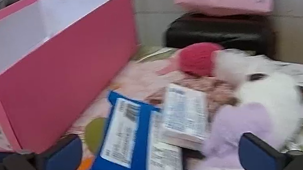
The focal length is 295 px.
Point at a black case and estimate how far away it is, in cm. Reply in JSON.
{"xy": [220, 32], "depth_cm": 89.9}
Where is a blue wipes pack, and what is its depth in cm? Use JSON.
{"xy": [139, 152], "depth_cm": 23.2}
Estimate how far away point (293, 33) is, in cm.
102.4
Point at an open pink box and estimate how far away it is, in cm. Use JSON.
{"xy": [28, 69], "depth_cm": 26.3}
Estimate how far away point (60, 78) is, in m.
0.313
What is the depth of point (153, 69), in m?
0.442
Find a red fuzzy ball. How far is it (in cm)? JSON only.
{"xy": [198, 59], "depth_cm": 39.9}
